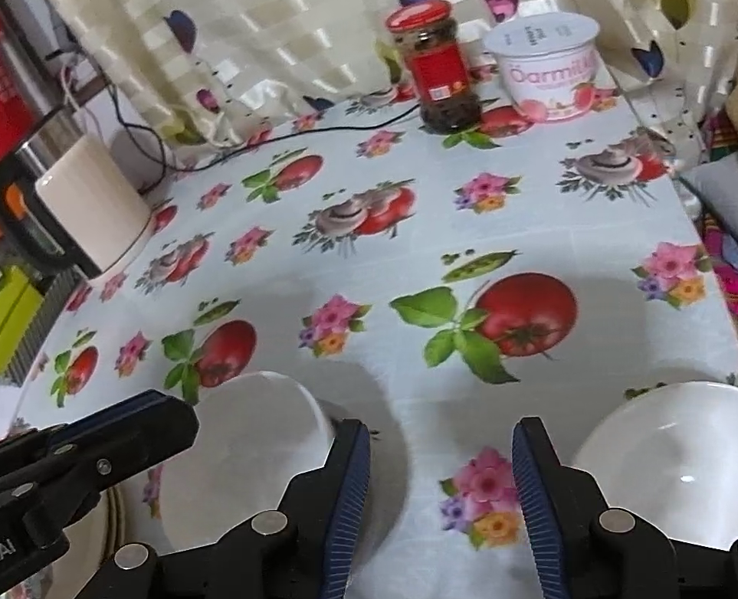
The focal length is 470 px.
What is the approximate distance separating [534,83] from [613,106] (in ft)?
0.297

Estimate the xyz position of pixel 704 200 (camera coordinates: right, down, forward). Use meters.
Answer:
(0.434, -0.135, 0.493)

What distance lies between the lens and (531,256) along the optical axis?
31.7 cm

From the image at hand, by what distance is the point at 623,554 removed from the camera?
0.204ft

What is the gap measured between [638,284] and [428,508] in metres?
0.190

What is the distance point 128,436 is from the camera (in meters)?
0.127

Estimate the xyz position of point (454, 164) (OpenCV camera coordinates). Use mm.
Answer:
(78, -128, 428)

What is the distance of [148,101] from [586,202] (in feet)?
1.924

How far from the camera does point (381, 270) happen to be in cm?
37.1

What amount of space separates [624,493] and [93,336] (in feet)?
1.881

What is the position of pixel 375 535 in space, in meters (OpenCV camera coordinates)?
(0.000, 0.131, 0.239)

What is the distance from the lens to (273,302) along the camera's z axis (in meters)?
0.401

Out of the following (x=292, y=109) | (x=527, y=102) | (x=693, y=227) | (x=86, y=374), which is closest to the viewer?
(x=693, y=227)

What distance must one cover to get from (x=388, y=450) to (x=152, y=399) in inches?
6.04

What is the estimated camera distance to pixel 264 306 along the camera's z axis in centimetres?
40.5

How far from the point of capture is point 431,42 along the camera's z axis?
39.3 cm

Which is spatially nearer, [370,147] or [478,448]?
[478,448]

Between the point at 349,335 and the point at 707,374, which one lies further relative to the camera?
the point at 349,335

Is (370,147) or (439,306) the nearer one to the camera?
(439,306)

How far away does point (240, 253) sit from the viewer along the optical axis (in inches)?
18.70

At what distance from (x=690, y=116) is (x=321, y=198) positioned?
487mm

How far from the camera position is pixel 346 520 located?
88mm

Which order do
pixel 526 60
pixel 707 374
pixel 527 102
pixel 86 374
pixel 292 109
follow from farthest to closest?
pixel 292 109 > pixel 86 374 > pixel 527 102 > pixel 526 60 > pixel 707 374
